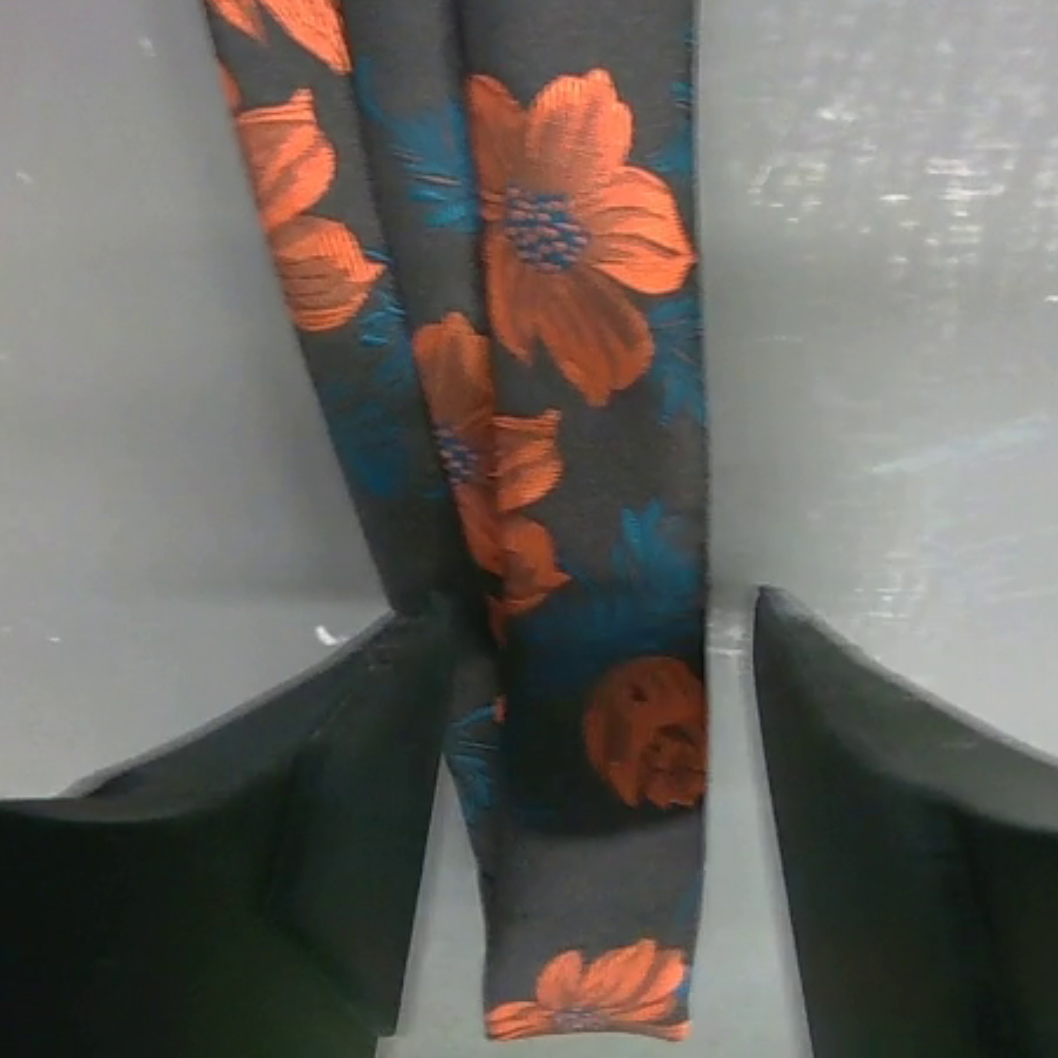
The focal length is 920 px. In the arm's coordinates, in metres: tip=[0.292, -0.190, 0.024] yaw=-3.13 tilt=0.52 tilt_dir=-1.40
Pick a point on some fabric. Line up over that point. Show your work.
Fabric: pixel (458, 106)
Where the gripper would land: (599, 614)
Error right in the image ≈ -0.018 m
Error up in the image ≈ 0.077 m
Image right, in the arm's axes = (cos(yaw), sin(yaw)) = (cos(-3.13), sin(-3.13)) = (-1.000, -0.012)
Image up, in the arm's axes = (-sin(yaw), cos(yaw)) = (0.012, -1.000)
Move = error right × image right + error up × image up = -0.018 × (-1.000, -0.012) + 0.077 × (0.012, -1.000) = (0.019, -0.077) m
New position = tip + move = (0.292, -0.190) + (0.019, -0.077) = (0.311, -0.267) m
Length of the move = √(0.019² + (-0.077)²) = 0.079 m
Lined up before moving (within 0.02 m)? 0.079 ≥ 0.02, so no
